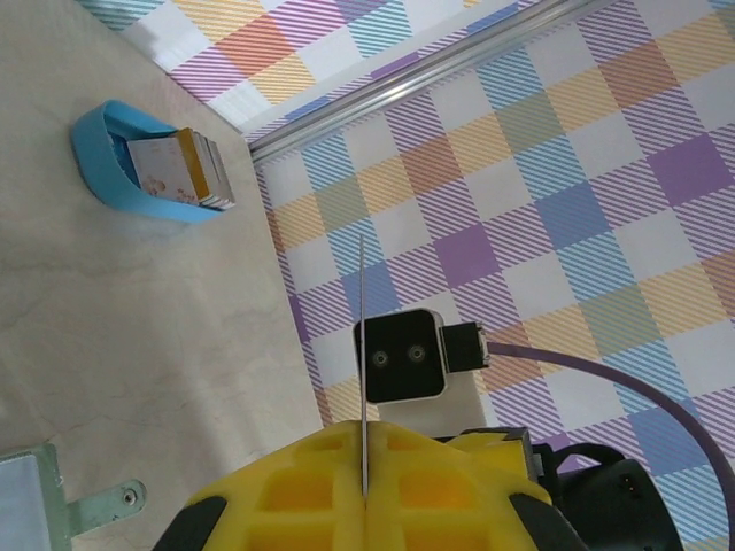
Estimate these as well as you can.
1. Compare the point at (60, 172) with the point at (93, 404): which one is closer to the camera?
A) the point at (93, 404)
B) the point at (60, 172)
A
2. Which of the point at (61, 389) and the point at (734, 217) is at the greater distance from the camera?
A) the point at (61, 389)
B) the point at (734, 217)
B
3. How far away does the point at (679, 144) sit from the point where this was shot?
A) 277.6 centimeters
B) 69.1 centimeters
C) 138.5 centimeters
B
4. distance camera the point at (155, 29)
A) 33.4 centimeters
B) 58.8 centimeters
B
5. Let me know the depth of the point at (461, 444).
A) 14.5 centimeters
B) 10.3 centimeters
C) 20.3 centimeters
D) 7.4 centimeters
A
